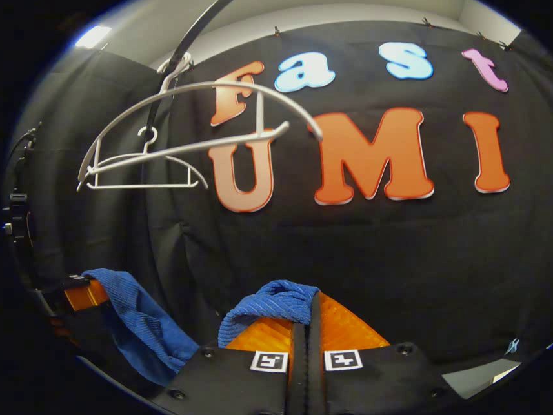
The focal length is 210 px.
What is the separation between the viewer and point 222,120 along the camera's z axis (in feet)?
2.650

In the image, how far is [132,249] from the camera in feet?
2.637

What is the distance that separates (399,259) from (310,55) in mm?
941

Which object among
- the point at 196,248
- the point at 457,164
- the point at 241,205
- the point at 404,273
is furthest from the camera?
the point at 196,248

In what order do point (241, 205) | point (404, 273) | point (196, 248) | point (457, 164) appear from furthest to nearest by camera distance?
point (196, 248) → point (241, 205) → point (404, 273) → point (457, 164)

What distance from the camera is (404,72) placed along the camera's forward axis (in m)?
0.479

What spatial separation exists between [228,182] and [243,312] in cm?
77.1

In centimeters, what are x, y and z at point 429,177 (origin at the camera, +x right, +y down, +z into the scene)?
(45.2, -10.4, 49.4)

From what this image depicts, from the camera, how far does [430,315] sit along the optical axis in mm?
513

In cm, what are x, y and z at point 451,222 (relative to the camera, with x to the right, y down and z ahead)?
(53.1, 5.7, 47.1)

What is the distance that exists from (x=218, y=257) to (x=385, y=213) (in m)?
0.744

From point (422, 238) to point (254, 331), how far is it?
0.631 m

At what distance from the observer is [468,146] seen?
1.365 feet

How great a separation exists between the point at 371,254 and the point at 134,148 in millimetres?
1146

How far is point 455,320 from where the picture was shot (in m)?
0.459

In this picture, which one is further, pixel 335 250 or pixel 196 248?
pixel 196 248

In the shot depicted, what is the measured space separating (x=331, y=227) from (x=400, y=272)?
296mm

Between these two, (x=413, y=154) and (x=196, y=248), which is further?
(x=196, y=248)

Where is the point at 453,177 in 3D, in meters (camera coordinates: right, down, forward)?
(0.530, -0.103, 0.455)

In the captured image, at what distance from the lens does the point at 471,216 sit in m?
0.434

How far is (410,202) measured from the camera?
0.533 meters

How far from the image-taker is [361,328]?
0.273ft

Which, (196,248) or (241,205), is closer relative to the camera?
(241,205)
